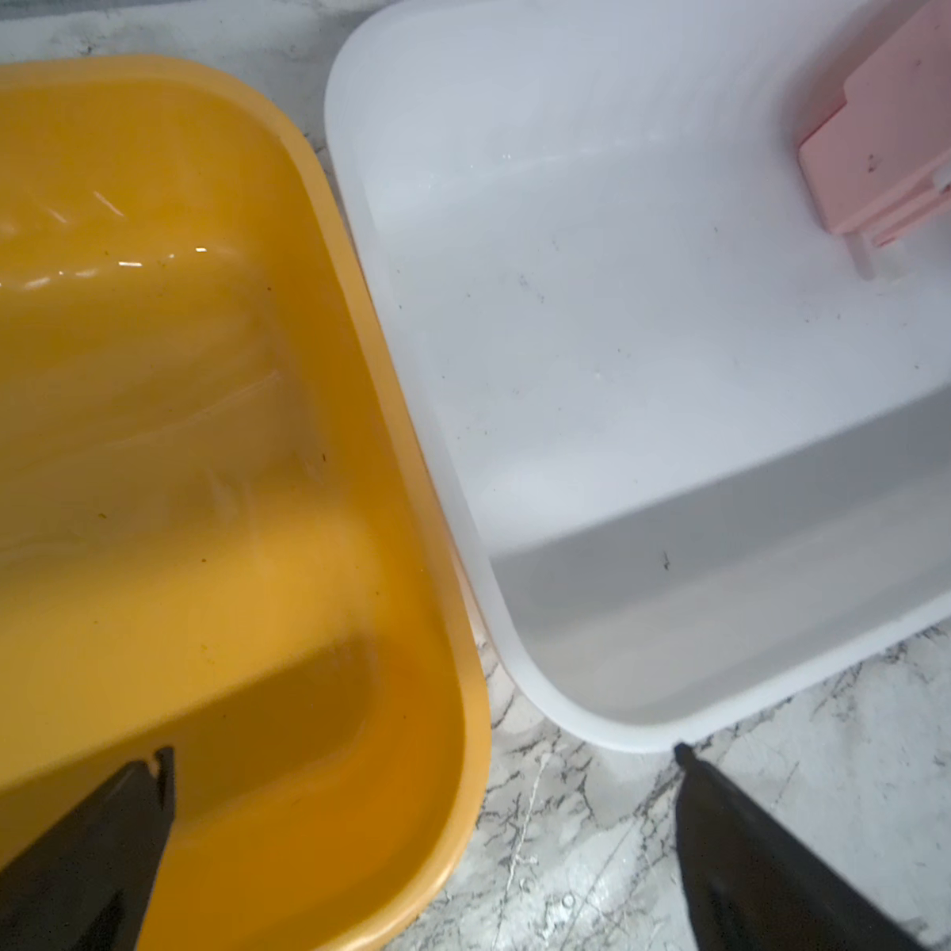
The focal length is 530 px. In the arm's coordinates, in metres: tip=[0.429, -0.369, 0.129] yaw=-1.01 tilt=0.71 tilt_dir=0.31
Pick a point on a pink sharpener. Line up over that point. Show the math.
Pink sharpener: pixel (937, 124)
Going straight down, the gripper lands at: (346, 689)
Gap right in the picture ≈ 0.238 m
Gap up in the picture ≈ 0.215 m
Picture right, in the arm's axes = (cos(yaw), sin(yaw)) = (cos(-1.01), sin(-1.01)) = (0.532, -0.847)
Picture up, in the arm's axes = (-sin(yaw), cos(yaw)) = (0.847, 0.532)
Move = gap right × picture right + gap up × picture up = 0.238 × (0.532, -0.847) + 0.215 × (0.847, 0.532) = (0.309, -0.087) m
New position = tip + move = (0.429, -0.369) + (0.309, -0.087) = (0.738, -0.456) m
Length of the move = √(0.309² + (-0.087)²) = 0.321 m
Lined up before the move (within 0.02 m)? 0.321 ≥ 0.02, so no
